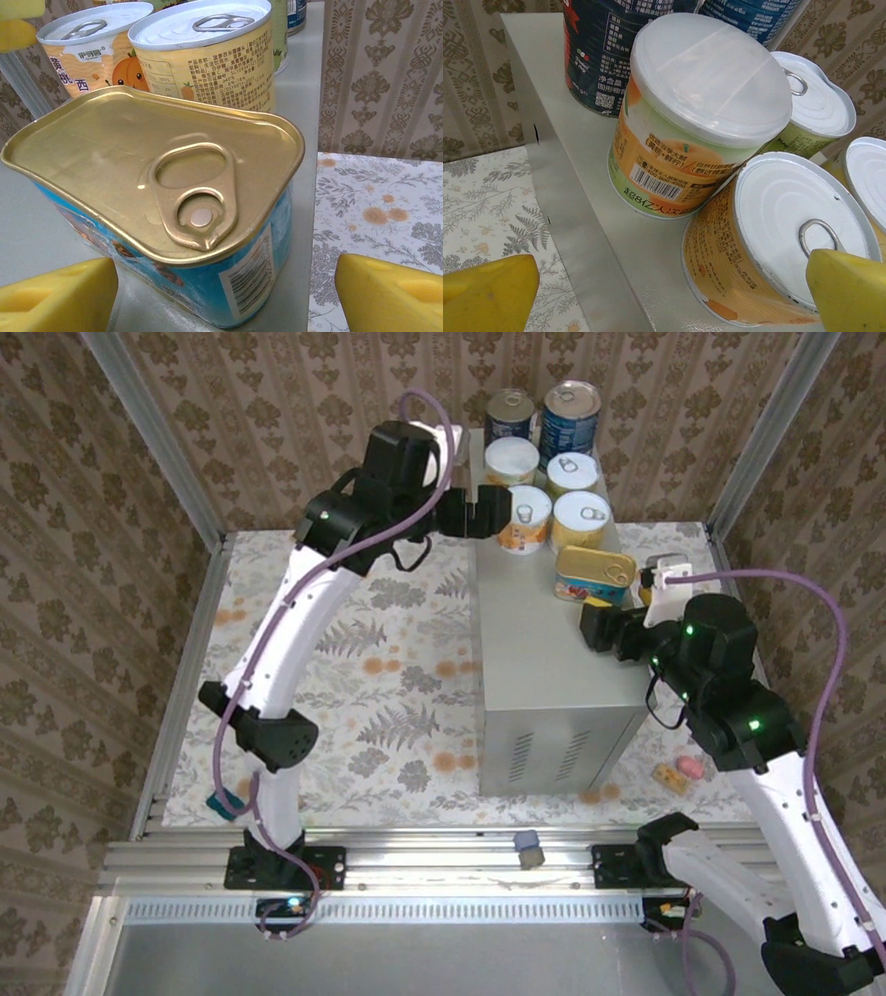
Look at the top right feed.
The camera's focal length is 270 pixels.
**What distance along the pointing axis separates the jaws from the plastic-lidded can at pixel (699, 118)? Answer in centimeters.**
2.5

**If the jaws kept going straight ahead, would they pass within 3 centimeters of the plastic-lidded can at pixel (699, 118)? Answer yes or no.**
No.

